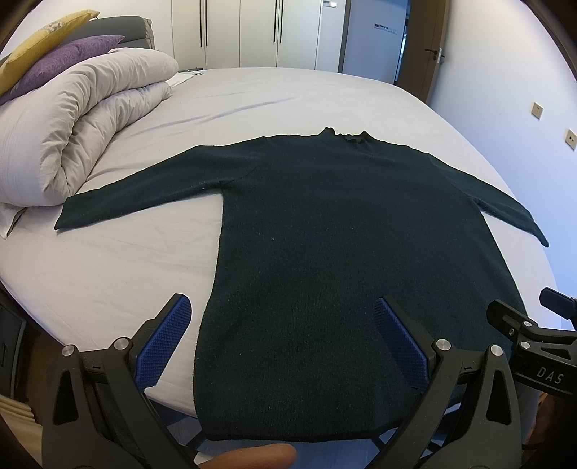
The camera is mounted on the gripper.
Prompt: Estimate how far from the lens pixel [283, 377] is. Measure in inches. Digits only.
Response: 5

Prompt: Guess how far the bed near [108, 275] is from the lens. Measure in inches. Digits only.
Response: 7

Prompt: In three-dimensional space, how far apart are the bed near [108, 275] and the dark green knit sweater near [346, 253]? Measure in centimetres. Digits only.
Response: 24

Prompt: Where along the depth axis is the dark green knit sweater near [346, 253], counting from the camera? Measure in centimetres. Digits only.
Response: 20

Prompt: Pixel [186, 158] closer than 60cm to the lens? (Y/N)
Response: Y.

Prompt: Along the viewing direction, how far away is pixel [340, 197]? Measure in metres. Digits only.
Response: 0.25

